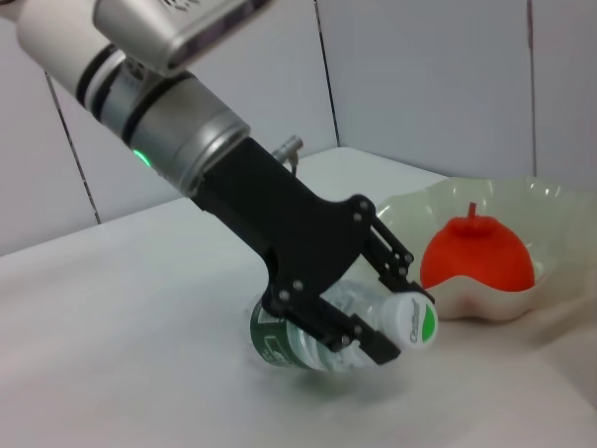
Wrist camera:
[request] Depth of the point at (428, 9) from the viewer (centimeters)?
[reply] 71.9 cm
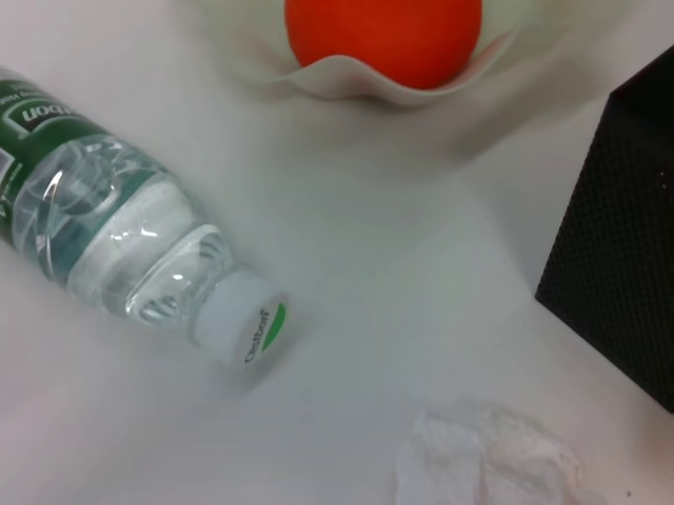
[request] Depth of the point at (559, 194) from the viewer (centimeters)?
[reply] 27.2 cm
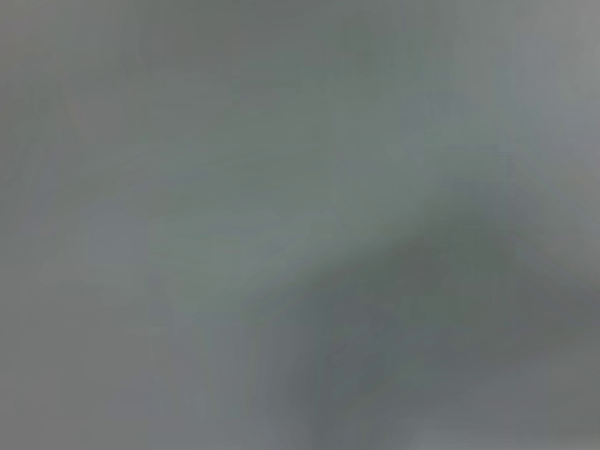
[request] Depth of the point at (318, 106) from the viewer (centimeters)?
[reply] 20.5 cm
